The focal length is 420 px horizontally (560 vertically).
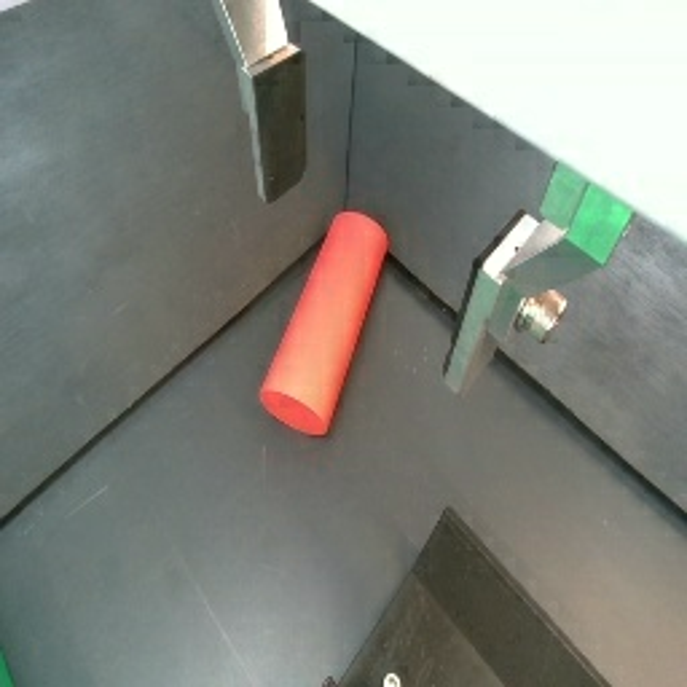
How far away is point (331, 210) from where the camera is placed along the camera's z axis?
40.4 centimetres

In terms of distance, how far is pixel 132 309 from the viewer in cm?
31.5

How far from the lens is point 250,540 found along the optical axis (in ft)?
0.92

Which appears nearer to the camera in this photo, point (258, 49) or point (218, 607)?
point (258, 49)

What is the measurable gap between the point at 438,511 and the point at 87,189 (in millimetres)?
299

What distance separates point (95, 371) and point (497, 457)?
0.30 meters

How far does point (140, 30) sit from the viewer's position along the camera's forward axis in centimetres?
30.8

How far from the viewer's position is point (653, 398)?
28.5 cm

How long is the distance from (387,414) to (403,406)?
0.01 metres

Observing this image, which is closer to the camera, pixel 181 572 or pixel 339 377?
pixel 181 572

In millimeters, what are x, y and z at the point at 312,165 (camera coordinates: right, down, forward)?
(-21, -126, 389)

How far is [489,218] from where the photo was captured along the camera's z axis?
34.1 cm

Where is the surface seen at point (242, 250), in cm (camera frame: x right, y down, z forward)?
(-7.9, -6.1, 35.8)

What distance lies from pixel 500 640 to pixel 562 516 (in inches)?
3.44

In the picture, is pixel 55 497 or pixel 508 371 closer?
pixel 55 497

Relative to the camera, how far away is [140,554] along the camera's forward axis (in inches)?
10.84

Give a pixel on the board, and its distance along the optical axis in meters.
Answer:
[473,613], 0.242 meters

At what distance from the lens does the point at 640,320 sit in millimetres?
289
